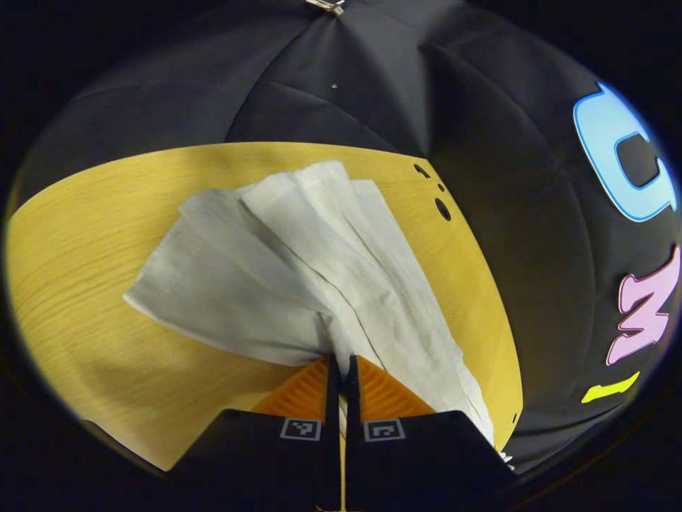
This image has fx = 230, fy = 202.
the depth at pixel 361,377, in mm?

The depth is 105mm.

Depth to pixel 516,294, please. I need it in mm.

Somewhere near 446mm.

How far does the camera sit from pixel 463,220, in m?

0.506m, roughly.

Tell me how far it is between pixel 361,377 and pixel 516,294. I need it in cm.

approx 55.6cm

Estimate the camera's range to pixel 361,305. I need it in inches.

I'd say 6.7in.

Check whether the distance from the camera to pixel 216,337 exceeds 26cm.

Nope

